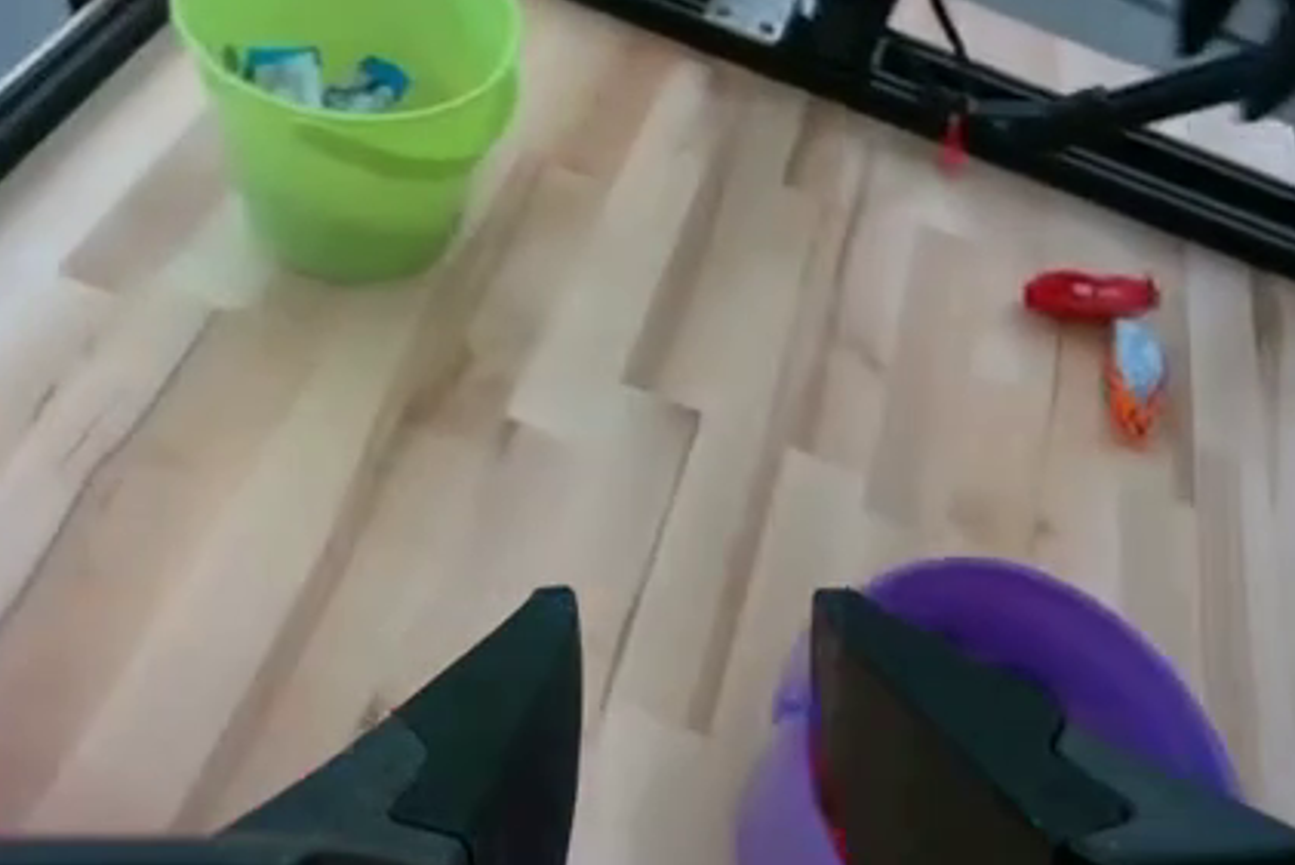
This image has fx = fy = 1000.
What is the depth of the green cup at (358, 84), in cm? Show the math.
Actual span ~ 13.9 cm
Opposite edges: (222, 136), (519, 24)
Span in the image = sqrt((519 - 222)**2 + (136 - 24)**2) = 317 px
Depth = focal length * actual span / span in the image = 1000 * 13.9 / 317 = 43.8 cm
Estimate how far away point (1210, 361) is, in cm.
58.9
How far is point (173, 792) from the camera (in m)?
0.35
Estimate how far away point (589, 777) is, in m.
0.39
